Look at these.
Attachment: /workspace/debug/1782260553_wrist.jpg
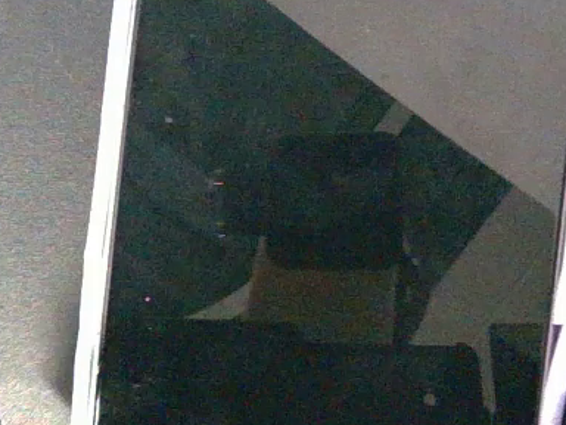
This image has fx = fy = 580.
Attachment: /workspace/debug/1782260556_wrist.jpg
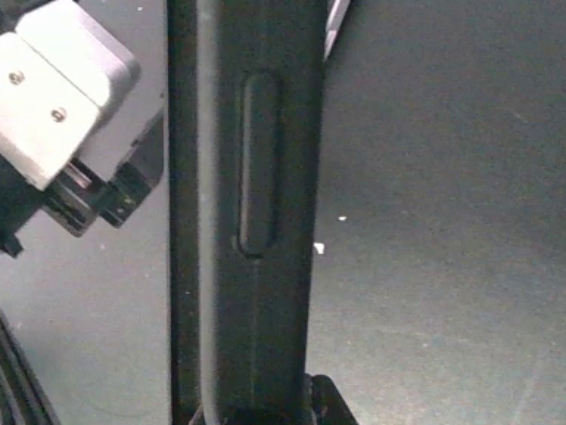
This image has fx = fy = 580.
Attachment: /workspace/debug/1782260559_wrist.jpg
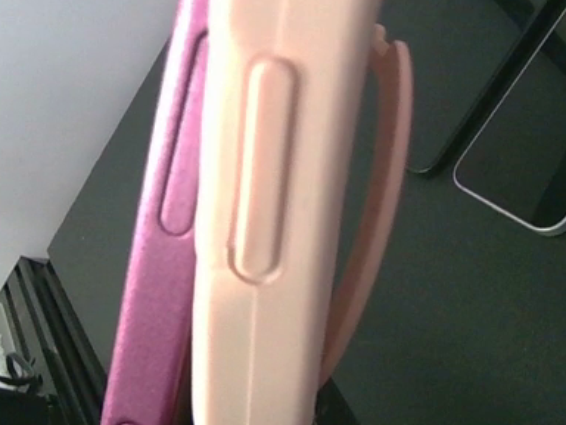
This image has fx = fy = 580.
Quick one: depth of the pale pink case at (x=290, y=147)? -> around 0.047 m
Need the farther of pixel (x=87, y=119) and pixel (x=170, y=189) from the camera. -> pixel (x=87, y=119)
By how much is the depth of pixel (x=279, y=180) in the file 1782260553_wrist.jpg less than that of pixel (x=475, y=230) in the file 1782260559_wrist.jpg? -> 0.198 m
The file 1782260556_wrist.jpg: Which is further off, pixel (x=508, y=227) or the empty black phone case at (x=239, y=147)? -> pixel (x=508, y=227)
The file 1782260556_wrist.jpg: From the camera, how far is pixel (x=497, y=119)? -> around 0.209 m
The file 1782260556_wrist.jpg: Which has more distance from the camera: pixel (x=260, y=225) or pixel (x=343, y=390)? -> pixel (x=343, y=390)
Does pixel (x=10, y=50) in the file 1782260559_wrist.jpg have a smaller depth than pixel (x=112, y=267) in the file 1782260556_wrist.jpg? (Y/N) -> N
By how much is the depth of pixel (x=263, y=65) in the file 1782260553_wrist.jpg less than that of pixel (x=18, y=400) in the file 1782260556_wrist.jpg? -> 0.380 m
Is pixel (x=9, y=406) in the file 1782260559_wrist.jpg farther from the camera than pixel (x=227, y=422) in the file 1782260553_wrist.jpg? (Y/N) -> Y
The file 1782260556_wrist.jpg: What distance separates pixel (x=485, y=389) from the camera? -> around 0.199 m
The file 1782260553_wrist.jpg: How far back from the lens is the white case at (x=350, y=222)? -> around 0.101 m
